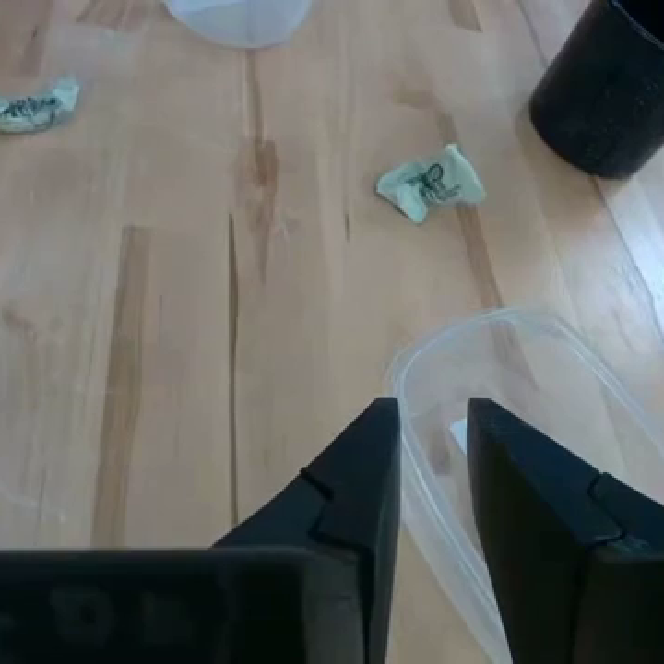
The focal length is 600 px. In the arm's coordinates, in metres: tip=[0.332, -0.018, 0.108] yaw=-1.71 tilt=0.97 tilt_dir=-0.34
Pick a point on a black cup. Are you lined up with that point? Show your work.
Black cup: at (648, 56)
Spot straight below the gripper: (323, 571)
Gap right in the image: about 0.143 m
Gap up in the image: about 0.249 m
Image right, in the arm's axes = (cos(yaw), sin(yaw)) = (cos(-1.71), sin(-1.71)) = (-0.139, -0.990)
Image up, in the arm's axes = (-sin(yaw), cos(yaw)) = (0.990, -0.139)
Move = gap right * image right + gap up * image up = 0.143 * (-0.139, -0.990) + 0.249 * (0.990, -0.139) = (0.227, -0.176) m
Target = tip + move = (0.332, -0.018) + (0.227, -0.176) = (0.559, -0.194) m
Length of the move = sqrt(0.227^2 + (-0.176)^2) = 0.287 m
Lined up (within 0.02 m)? 0.287 >= 0.02, so no
